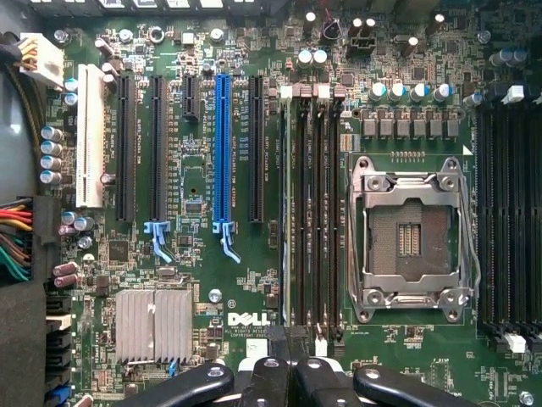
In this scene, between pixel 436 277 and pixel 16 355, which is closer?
pixel 16 355

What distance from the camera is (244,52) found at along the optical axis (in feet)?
0.700

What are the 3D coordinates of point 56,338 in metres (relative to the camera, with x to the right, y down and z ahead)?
(-0.131, 0.080, 0.201)

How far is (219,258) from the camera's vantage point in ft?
0.690

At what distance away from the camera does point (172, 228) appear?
21.1 centimetres

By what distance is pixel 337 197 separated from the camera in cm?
20.7

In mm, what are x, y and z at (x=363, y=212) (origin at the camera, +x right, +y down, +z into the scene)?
(57, 3, 204)

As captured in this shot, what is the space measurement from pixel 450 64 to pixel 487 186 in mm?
81

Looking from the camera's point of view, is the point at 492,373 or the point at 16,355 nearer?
the point at 16,355

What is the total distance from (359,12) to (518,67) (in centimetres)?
10.9

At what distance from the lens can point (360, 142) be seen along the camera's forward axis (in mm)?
211

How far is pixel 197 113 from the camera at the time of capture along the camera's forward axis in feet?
0.680

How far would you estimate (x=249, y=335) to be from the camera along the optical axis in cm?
20.9

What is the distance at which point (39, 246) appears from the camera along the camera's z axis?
0.625 ft

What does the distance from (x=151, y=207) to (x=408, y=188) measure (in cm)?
15.7

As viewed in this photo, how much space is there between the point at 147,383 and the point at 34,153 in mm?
163

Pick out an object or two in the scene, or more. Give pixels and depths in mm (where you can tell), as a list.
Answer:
- ram (286,212)
- socket (409,237): 209 mm
